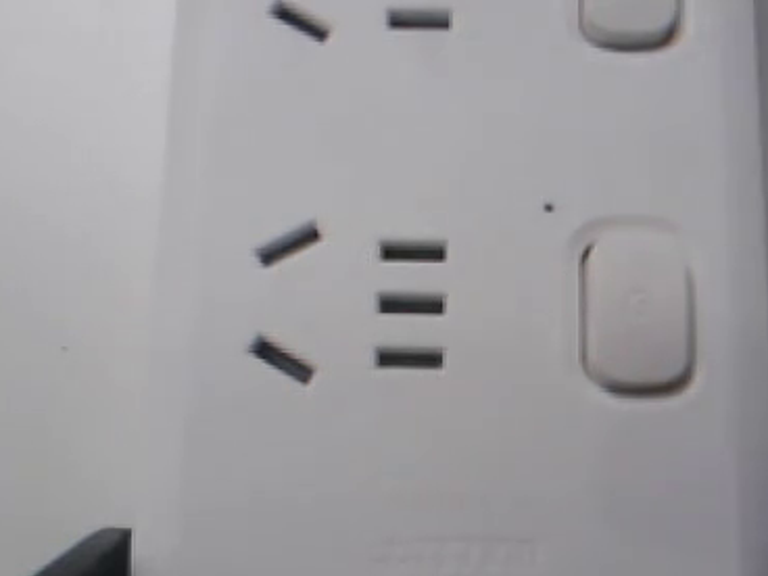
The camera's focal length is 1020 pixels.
[request] quick one: does the switch at (637, 276) move right or left to get to the power strip at (460, 516)?
[reply] Left
[request] with the power strip at (460, 516) as reference, is the switch at (637, 276) up or down in the image
[reply] Up
